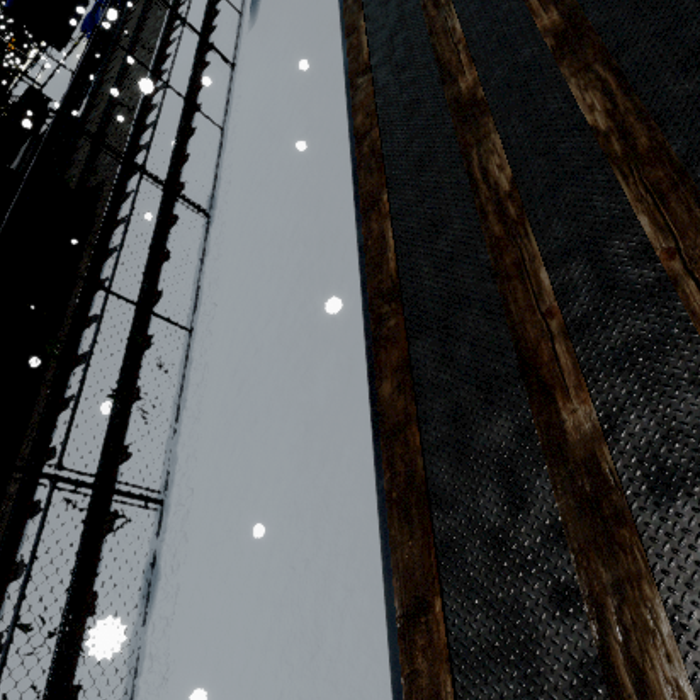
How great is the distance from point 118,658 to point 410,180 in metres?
4.63

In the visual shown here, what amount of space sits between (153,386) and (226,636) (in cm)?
325

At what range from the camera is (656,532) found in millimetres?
1364

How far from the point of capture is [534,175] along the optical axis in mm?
2219

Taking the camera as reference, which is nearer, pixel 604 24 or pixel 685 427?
pixel 685 427

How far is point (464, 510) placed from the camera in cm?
180

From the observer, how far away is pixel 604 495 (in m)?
1.48

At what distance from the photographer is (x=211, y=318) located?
665 cm

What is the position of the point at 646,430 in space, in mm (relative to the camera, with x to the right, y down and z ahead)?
(864, 234, 1486)

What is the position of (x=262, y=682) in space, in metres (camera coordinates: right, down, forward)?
(-0.58, 2.29, 3.86)

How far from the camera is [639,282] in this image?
1687mm

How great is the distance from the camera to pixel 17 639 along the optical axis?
627 centimetres

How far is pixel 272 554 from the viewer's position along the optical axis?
14.2 ft

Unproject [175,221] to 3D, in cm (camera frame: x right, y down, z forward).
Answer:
(-254, -192, 850)

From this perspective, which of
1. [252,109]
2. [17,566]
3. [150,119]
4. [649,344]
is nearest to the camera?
[649,344]

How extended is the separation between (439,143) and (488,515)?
6.32 ft

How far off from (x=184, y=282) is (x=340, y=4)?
4.03 meters

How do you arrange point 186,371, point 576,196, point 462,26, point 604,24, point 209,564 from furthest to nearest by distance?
point 186,371
point 209,564
point 462,26
point 604,24
point 576,196

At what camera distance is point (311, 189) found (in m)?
6.78

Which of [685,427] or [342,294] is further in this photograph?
[342,294]

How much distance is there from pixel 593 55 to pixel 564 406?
161 cm

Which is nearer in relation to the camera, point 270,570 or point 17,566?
point 270,570

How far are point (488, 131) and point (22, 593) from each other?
458 centimetres
